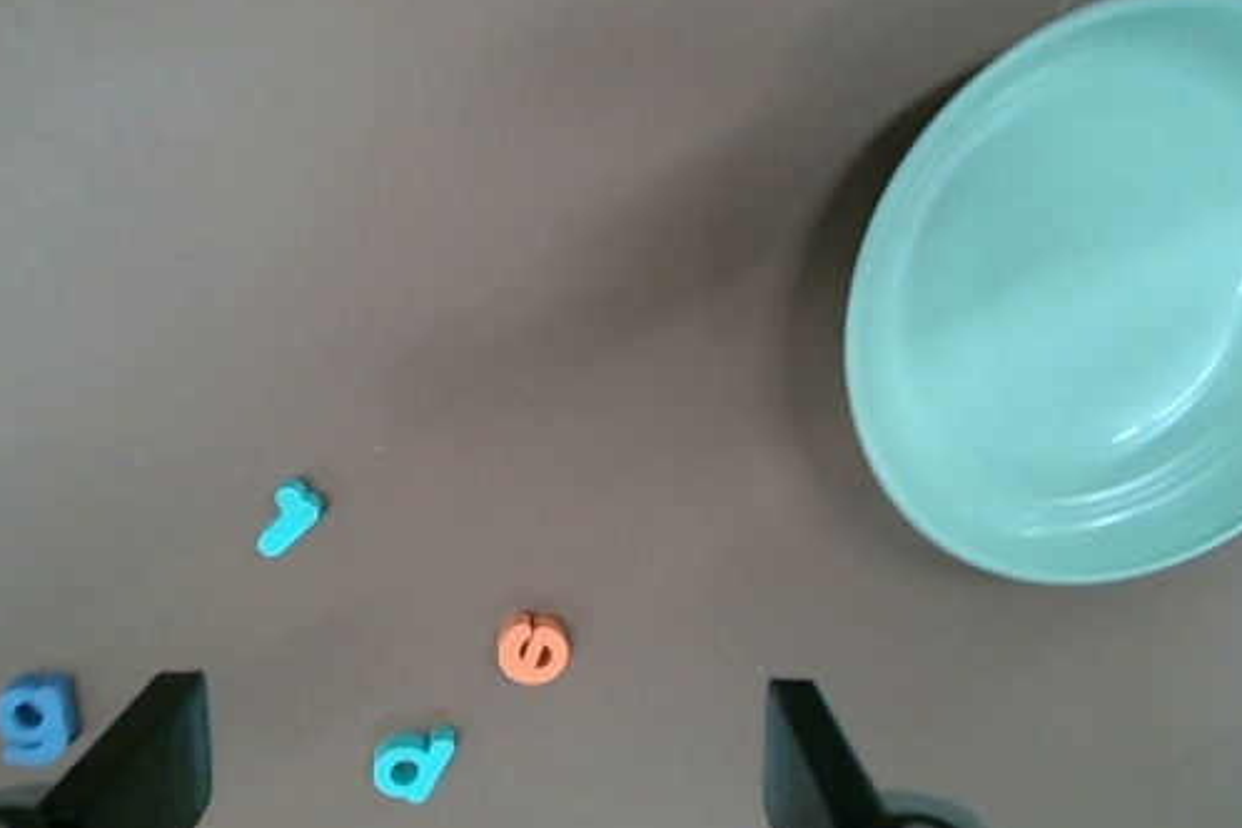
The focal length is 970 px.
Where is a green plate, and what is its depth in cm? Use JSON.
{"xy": [1098, 303], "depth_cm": 32.3}
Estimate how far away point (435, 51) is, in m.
0.290
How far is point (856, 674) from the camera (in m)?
0.370
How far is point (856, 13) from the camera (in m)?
0.297
